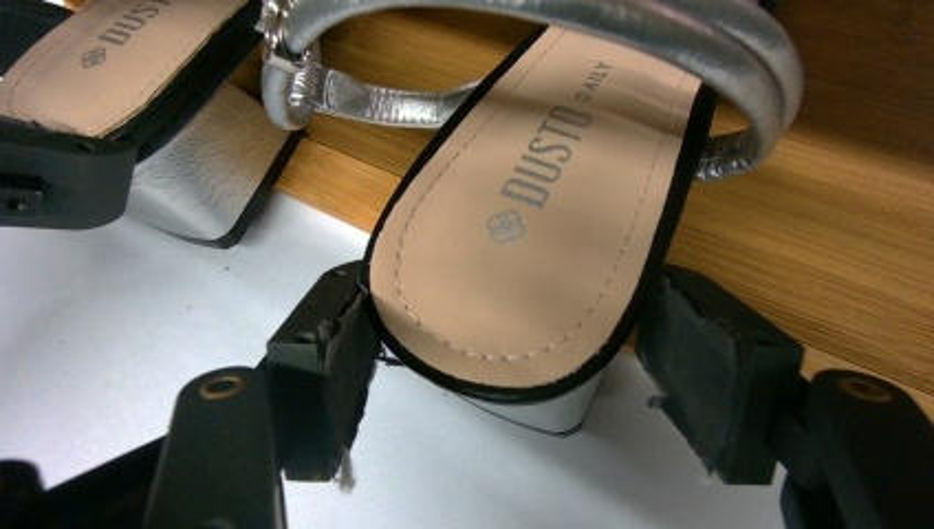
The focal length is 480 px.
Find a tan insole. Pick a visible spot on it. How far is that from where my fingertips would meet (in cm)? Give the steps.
Where the fingertips would meet: pixel (504, 292), depth ≈ 11.2 cm
Tan insole: pixel (509, 250), depth ≈ 9.6 cm
Ahead = object depth - fingertip depth = 9.6 - 11.2 = -1.6 cm
Right of the fingertips ≈ 0.0 cm
Down from the fingertips ≈ -0.9 cm
Straight-line distance = sqrt(ahead^2 + right^2 + down^2) = sqrt((-1.6)^2 + 0.0^2 + (-0.9)^2) = 1.8 cm
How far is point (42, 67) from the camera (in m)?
0.128
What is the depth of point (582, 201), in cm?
9.8
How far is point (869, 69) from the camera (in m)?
0.142
